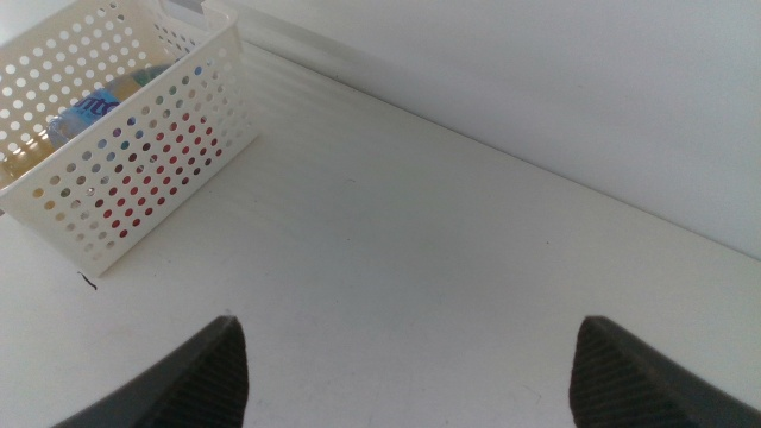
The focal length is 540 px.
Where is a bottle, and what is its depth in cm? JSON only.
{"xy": [101, 101], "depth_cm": 49.4}
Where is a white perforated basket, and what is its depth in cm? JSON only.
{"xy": [112, 183], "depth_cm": 46.0}
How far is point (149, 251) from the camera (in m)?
0.519
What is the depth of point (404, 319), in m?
0.454
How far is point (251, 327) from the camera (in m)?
0.461
